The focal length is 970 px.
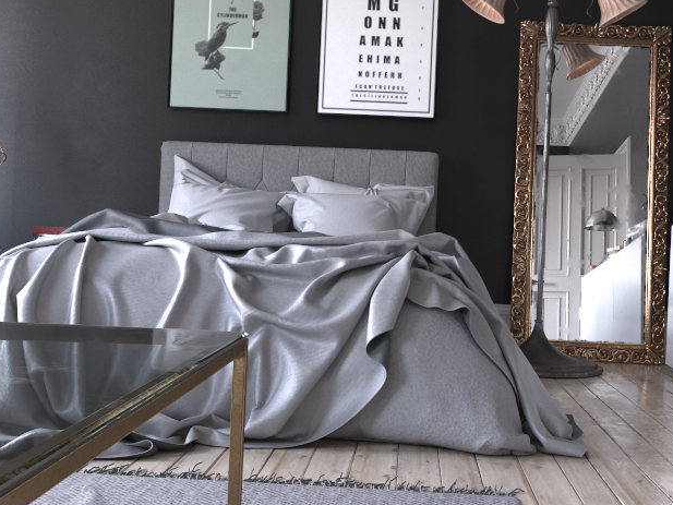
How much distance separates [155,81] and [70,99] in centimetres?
58

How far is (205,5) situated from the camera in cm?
639

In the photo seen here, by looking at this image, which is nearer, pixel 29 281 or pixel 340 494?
pixel 340 494

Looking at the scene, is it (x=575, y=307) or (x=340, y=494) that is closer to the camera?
(x=340, y=494)

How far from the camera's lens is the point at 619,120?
20.2 feet

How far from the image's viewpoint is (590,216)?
20.1 feet

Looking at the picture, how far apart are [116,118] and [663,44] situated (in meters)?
3.63

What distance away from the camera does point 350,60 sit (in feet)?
20.7

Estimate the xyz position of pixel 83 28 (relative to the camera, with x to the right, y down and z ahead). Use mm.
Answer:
(-1664, -1478, 6505)

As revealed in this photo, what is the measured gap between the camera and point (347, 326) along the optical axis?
3.52 metres

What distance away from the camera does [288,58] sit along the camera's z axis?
20.8 feet

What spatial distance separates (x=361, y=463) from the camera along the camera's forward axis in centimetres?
322

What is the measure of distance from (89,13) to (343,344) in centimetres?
391

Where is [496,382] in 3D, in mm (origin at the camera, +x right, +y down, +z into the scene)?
(580, 470, 3474)

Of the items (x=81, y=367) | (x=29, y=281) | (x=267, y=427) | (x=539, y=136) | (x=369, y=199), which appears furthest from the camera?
(x=539, y=136)

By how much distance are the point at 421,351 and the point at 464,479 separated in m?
0.59

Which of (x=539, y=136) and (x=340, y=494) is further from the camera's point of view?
(x=539, y=136)

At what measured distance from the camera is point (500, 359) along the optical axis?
3.59 metres

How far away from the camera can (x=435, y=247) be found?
411 cm

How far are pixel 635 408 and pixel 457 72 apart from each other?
9.05 feet

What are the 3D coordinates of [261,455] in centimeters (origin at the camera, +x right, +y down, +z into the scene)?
(-25, 68, 329)

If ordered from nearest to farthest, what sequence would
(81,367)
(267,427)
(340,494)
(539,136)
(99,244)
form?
(81,367) → (340,494) → (267,427) → (99,244) → (539,136)

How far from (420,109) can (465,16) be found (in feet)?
2.25
